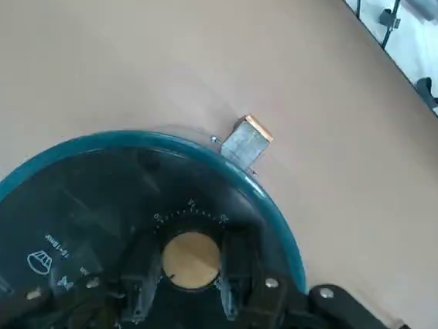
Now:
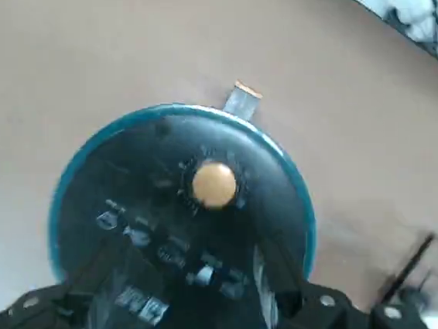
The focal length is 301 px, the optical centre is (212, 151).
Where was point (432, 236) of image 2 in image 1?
[407, 327]
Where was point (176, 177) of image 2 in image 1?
[147, 230]
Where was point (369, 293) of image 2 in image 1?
out of view
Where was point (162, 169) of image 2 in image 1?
[131, 215]
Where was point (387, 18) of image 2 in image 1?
[417, 87]
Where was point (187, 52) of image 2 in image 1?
[200, 62]
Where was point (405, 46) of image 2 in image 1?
[428, 121]
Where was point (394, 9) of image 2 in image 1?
[427, 79]
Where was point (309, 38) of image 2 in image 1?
[334, 84]
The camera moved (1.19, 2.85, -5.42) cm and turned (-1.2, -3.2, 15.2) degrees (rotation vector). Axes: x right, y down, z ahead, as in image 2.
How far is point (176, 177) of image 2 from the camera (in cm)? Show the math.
In image 1: (147, 230)
Lens distortion: small
Without the rotation = (147, 230) rotated by (1.2, 3.2, -15.2) degrees = (186, 235)
Shift in y = 235 - 177 = 58 px
Pixels from centre = 235 - 151 = 84 px
Depth = (focal length · move down - pixels from centre · move ahead) / shift = (301 · 2.85 - 84 · (-5.42)) / 58 = (857.85 - (-455.28)) / 58 = 1313.13 / 58 = 22.6 cm
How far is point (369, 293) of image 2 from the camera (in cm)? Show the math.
In image 1: out of view, so can't triangulate
Depth ≈ 49.8 cm
